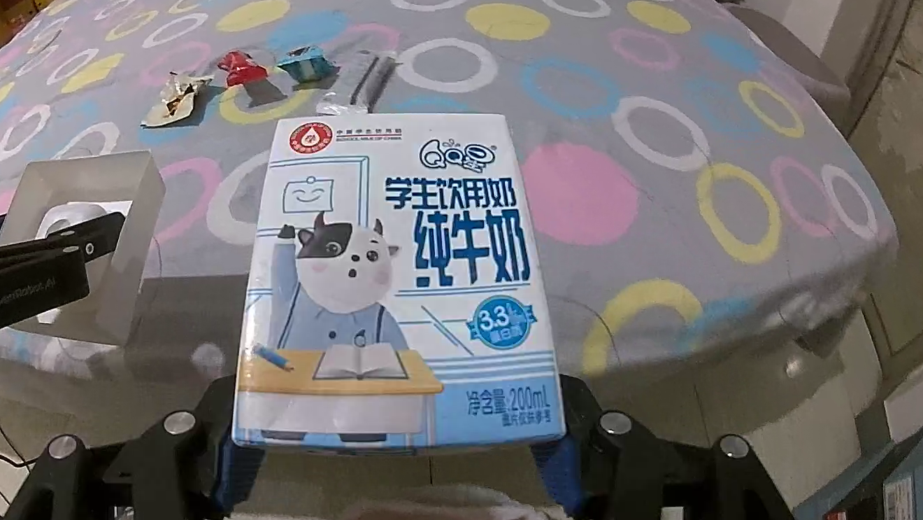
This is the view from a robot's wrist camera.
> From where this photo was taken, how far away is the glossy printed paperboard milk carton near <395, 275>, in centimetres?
It's about 8.5 centimetres away.
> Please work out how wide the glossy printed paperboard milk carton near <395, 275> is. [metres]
0.060 metres or so.
